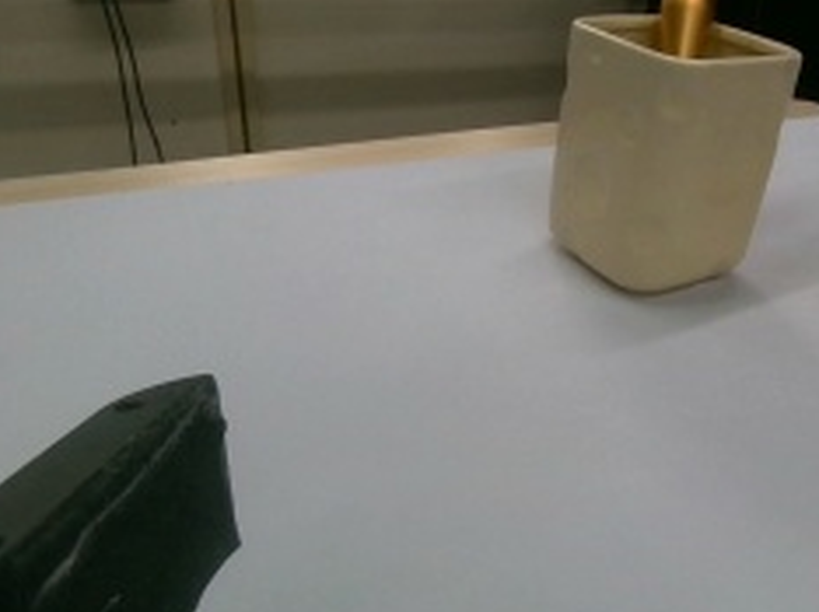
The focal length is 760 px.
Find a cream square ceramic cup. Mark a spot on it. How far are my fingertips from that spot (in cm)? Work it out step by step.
Where the fingertips would meet: at (573, 404), depth ≈ 11.4 cm
Cream square ceramic cup: at (670, 120), depth ≈ 30.4 cm
Ahead = object depth − fingertip depth = 30.4 − 11.4 = 19.0 cm
Right of the fingertips ≈ 5.5 cm
Down from the fingertips ≈ -10.1 cm
Straight-line distance = √(ahead² + right² + down²) = √(19.0² + 5.5² + (-10.1)²) = 22.2 cm
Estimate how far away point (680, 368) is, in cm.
31.1
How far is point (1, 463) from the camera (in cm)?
23.5
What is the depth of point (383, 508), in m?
0.233
